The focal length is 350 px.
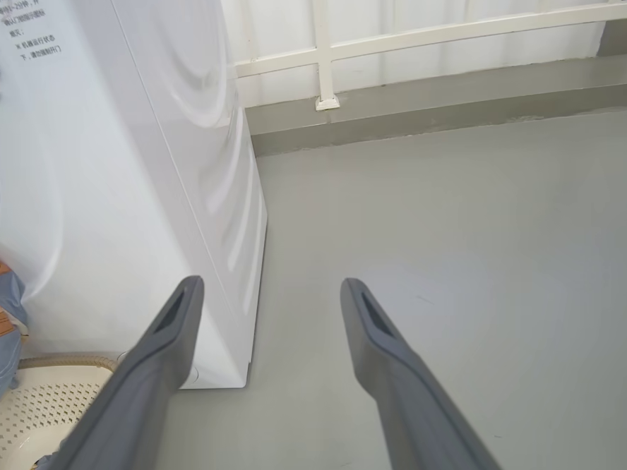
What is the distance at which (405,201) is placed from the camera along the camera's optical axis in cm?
69.1

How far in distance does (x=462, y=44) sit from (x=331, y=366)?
2.829 ft

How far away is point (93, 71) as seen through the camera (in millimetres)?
180

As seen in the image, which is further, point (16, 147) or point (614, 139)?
point (614, 139)

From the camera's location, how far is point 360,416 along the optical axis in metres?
0.403

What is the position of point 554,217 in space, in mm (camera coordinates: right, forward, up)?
(385, 612, 29)

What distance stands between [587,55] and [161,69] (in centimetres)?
111.8

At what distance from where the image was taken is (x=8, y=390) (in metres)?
0.392

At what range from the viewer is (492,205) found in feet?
2.131

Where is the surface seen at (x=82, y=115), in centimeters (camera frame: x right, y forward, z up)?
(-14.2, 19.6, 7.5)

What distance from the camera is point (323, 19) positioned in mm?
773

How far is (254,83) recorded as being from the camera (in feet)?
2.959

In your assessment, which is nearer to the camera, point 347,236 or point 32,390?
point 32,390

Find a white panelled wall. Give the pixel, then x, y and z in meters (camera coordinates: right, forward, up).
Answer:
(445, 19), at (0.303, 0.836, 0.497)

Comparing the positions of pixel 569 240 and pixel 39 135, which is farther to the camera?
pixel 569 240

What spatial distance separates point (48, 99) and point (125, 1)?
83mm

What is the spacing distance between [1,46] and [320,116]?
75.4cm

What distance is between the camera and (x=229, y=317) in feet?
1.271
